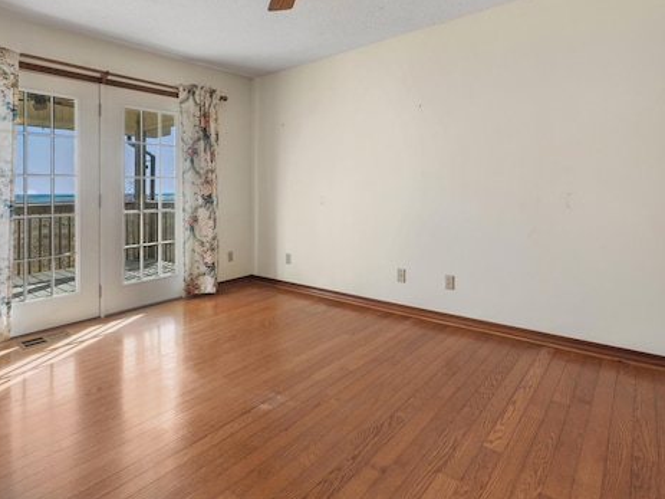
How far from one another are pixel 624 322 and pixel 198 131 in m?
3.90

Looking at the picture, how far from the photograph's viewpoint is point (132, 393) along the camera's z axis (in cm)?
213

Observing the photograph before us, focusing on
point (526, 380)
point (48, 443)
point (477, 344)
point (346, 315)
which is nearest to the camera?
point (48, 443)

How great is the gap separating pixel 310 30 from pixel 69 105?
7.07 feet

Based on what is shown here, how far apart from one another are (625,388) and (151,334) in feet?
10.4

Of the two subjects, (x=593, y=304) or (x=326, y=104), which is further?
(x=326, y=104)

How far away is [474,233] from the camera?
11.1 feet

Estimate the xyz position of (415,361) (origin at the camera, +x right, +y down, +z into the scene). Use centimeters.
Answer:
(54, 74, 275)

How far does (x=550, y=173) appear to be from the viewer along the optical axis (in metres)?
3.06

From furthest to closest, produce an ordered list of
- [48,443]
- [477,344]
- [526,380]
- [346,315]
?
[346,315]
[477,344]
[526,380]
[48,443]

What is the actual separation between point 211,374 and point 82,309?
1.67 metres

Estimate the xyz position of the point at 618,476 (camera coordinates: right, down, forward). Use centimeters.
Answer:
(111, 89, 174)

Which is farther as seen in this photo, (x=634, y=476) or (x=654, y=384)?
(x=654, y=384)

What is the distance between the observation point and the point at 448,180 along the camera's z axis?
347 cm

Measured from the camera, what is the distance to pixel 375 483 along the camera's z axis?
62.8 inches

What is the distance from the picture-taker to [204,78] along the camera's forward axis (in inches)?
162

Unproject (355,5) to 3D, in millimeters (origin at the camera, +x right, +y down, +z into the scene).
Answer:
(155, -1821, 2888)

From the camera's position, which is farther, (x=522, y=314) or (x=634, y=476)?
(x=522, y=314)

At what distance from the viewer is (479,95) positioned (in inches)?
129

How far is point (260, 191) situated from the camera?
4.81 m

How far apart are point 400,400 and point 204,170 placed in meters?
2.98

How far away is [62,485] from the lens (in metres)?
1.43

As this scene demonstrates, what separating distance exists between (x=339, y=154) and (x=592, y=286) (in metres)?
2.40
